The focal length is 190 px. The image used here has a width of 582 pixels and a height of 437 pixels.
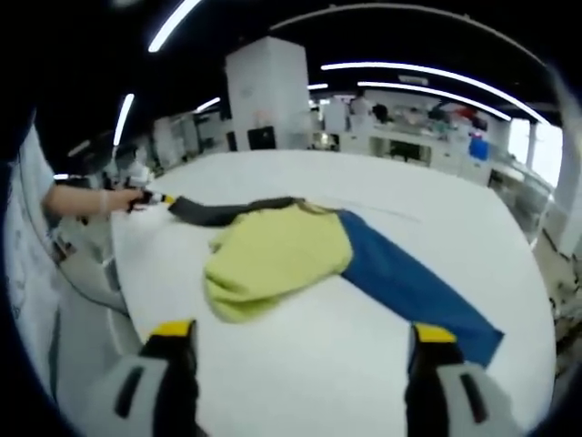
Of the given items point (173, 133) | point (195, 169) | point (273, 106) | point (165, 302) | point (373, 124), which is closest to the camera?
point (165, 302)

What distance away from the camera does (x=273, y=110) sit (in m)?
2.383

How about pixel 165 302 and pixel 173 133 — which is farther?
pixel 173 133

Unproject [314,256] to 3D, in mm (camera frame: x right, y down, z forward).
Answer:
(26, 39, 340)

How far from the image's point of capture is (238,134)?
2.878 meters

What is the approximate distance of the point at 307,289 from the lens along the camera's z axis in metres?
0.297

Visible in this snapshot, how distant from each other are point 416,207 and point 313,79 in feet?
19.477

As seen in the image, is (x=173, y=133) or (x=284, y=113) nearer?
(x=284, y=113)

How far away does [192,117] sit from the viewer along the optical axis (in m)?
4.480

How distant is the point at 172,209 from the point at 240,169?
20.13 inches

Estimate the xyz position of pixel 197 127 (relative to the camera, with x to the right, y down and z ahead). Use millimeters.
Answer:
(-3232, -3426, 4715)

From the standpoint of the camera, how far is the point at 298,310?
0.866 ft

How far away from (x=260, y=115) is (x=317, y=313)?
3.039 m

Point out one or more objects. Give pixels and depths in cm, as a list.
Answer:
- shirt (277,259): 33.5 cm

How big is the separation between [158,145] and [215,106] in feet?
6.861

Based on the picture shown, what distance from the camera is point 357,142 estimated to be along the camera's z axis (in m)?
2.126

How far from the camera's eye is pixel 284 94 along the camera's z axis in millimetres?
2384

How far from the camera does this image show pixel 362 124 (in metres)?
2.070
